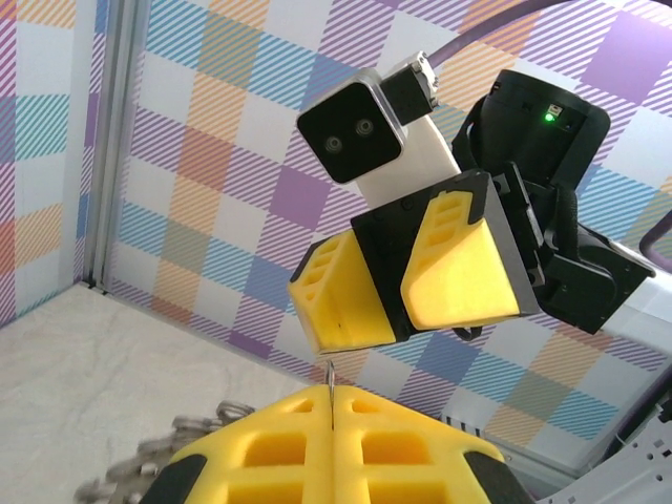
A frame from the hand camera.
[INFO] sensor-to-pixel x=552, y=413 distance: 751 millimetres.
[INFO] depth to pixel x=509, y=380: 744 millimetres.
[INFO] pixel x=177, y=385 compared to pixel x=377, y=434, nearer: Pixel x=377, y=434.
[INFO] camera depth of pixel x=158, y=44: 641 millimetres.
